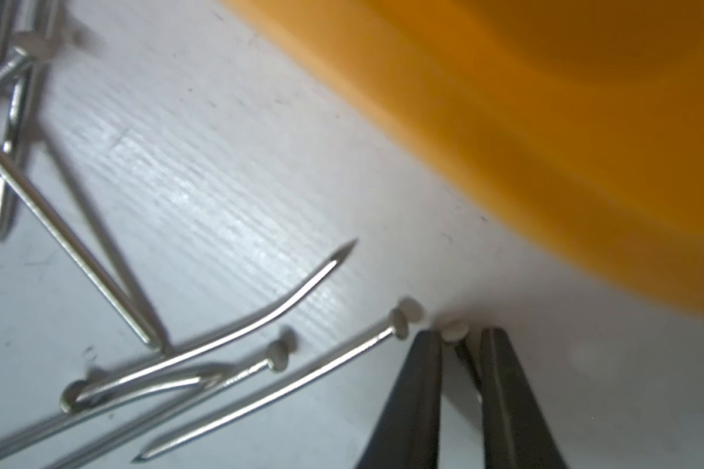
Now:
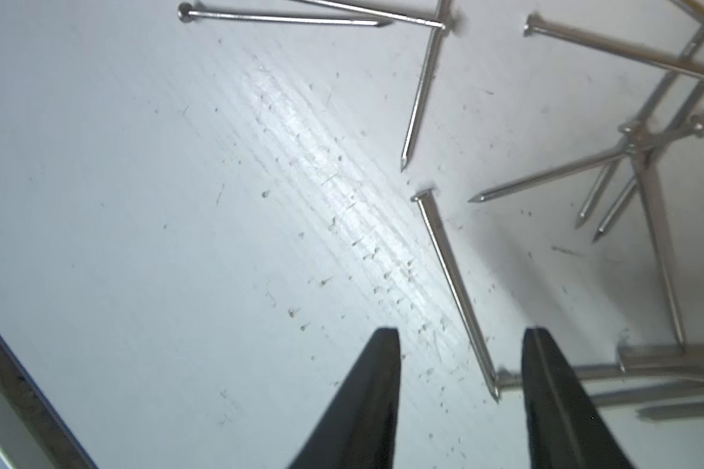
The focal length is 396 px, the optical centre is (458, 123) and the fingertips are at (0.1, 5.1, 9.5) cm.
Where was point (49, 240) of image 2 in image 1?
out of view
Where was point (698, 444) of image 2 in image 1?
[224, 464]
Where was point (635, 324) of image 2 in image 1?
[99, 337]
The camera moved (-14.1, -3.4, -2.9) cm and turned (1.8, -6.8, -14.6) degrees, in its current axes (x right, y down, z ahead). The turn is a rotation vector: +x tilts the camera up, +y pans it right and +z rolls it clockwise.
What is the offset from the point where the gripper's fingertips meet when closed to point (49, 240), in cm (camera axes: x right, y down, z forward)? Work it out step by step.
Same point in image 1: out of view, so can't triangulate
Depth: about 15.4 cm
Right of the camera: about -16.0 cm
Down from the camera: about 4.3 cm
Offset = (right, down, depth) - fingertips = (-16.0, 4.3, 15.4) - (0.1, 5.1, 9.5) = (-16.1, -0.8, 5.9) cm
Is that point where the fingertips would close? no
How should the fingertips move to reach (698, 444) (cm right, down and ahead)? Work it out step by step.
Same point in image 1: (224, 464)
Lens distortion: small
With the camera's turn undone = (224, 464) rotated by (-1.8, 6.8, 14.6) degrees = (204, 399)
Parallax in x = 204 - 698 = -494 px
Pixels from centre = 204 - 458 = -254 px
Depth = (focal length * move right - pixels from centre * move ahead) / parallax = (396 * (-14.1) - (-254) * (-2.9)) / (-494) = (-5583.6 - 736.6) / (-494) = -6320.2 / (-494) = 12.8 cm
Right of the camera: about 7.8 cm
Down from the camera: about 9.7 cm
Offset = (right, down, depth) - fingertips = (7.8, 9.7, 12.8) - (0.1, 5.1, 9.5) = (7.7, 4.6, 3.3) cm
Is that point where the fingertips would close? no
